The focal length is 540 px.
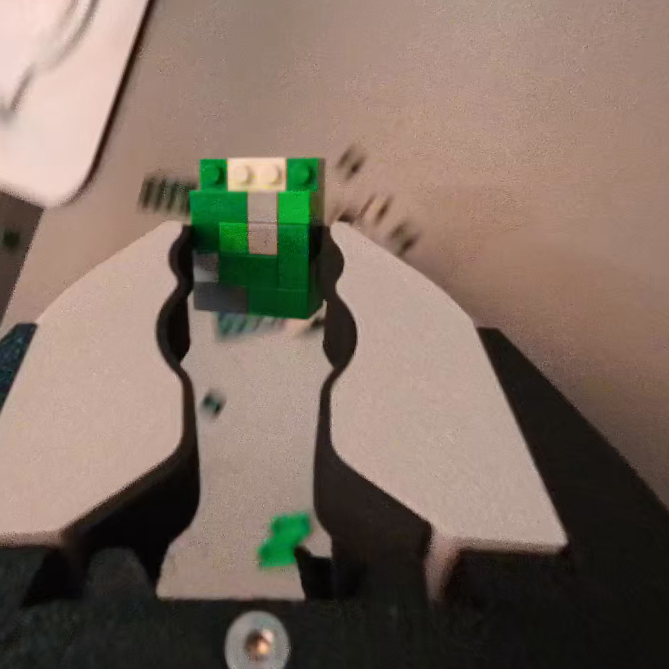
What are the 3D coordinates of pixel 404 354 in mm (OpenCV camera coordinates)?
(10, 2, 92)

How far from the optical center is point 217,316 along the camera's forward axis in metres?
0.22

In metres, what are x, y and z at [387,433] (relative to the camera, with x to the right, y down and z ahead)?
(0.006, 0.013, 0.079)

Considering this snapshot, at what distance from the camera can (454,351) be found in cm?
9.4

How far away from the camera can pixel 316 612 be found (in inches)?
2.22

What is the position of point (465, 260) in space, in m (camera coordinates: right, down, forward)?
(0.041, -0.026, 0.188)

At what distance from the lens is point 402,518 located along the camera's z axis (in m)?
0.07

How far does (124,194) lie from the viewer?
255 mm

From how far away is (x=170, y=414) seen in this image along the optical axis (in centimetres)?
7.6

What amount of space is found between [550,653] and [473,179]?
0.15m

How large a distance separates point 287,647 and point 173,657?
10mm

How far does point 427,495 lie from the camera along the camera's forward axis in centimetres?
7.2

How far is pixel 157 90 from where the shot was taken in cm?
25.1

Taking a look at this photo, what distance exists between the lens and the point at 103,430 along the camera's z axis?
73mm
